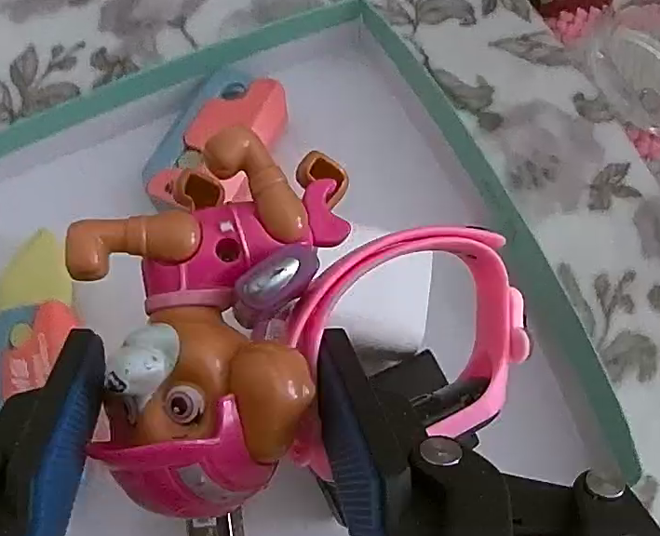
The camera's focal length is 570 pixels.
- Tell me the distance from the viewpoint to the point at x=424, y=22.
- 28cm
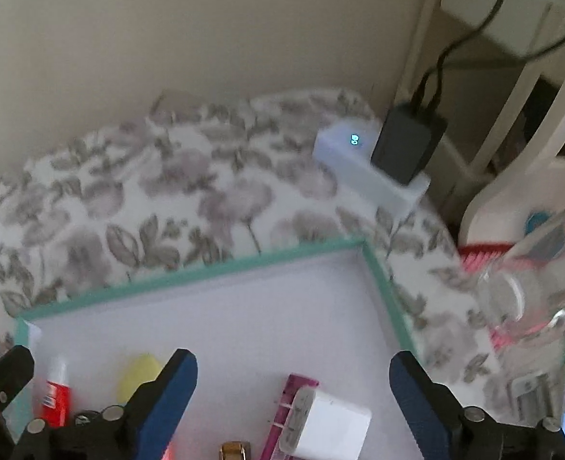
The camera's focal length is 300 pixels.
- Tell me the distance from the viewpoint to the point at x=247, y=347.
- 19cm
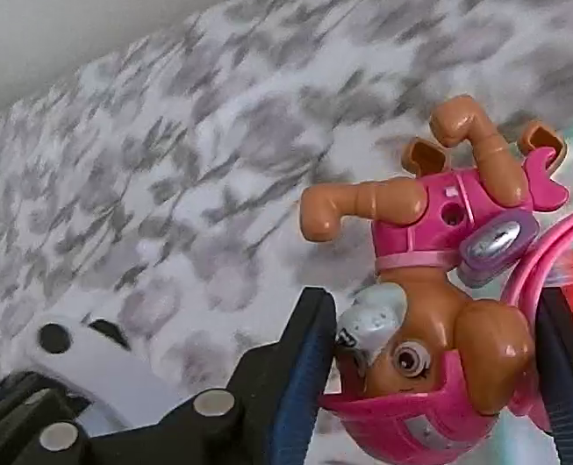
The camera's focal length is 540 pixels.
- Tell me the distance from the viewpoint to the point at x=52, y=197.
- 56cm
